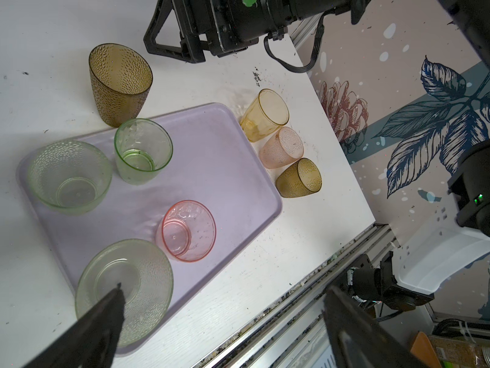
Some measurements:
Would a line sliding down from the top of the photo reach the pale green tumbler at 144,148 before the dark brown dimpled tumbler at 121,77?
A) yes
B) no
B)
Which way should the gripper move sideways to back away from the dark brown dimpled tumbler at 121,77, left or right, from the camera's view?
A) right
B) left
A)
